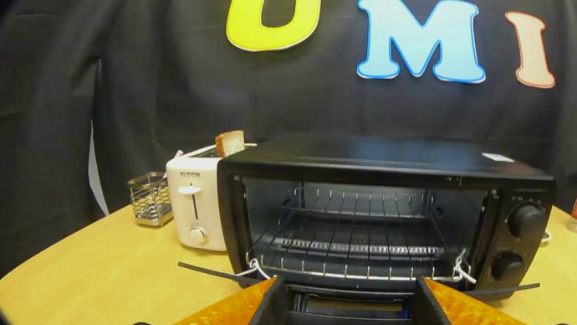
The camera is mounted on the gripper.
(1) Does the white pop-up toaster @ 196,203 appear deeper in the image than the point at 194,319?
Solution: Yes.
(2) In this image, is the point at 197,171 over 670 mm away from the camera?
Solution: No.
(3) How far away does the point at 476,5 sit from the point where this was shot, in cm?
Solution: Approx. 51.2 cm.
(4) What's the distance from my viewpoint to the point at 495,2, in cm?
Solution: Approx. 49.0 cm.
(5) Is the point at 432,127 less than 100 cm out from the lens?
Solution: Yes.
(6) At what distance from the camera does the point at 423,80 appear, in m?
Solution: Approx. 0.594 m.
